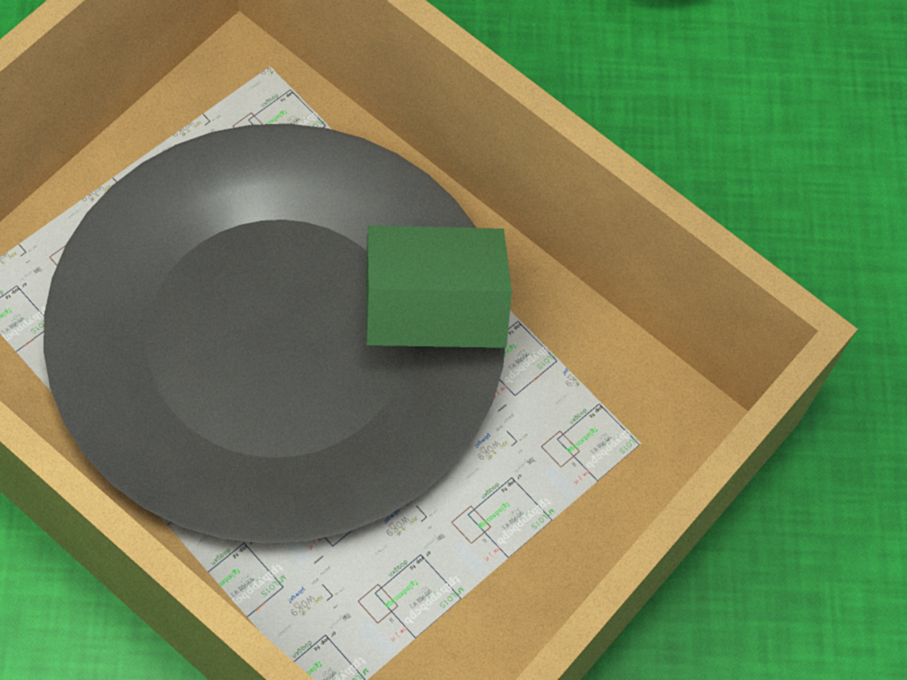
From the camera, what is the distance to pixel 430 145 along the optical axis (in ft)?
3.242

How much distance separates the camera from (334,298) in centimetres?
96.0

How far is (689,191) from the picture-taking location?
3.305 ft

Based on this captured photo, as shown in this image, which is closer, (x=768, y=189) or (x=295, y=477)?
(x=295, y=477)

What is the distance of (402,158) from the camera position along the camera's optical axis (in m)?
0.979

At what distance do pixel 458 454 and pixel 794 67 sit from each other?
31.6 centimetres

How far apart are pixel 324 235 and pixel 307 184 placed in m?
0.029

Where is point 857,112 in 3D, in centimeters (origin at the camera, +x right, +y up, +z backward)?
(22.9, 12.8, -103.5)

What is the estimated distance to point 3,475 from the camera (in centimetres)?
86.6

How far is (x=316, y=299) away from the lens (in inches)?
37.76

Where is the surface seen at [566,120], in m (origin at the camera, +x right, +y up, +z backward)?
(0.054, 0.106, -0.881)

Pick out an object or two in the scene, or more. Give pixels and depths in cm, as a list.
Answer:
- plate (256, 338): 94.8 cm

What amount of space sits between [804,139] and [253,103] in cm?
30.8

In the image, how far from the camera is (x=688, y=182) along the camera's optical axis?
101.0 cm

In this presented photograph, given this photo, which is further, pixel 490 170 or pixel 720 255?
pixel 490 170

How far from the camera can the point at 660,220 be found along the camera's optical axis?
872 mm

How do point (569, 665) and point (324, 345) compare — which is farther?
point (324, 345)

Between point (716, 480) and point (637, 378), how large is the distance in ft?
0.503
